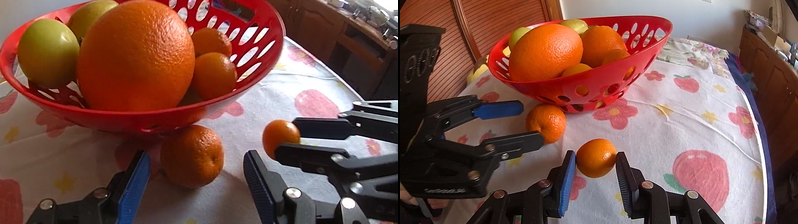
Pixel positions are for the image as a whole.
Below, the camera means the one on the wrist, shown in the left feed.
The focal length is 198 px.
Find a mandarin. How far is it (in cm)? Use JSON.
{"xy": [192, 156], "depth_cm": 12.2}
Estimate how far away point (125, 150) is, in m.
0.161
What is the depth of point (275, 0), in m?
1.311
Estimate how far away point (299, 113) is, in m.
0.210
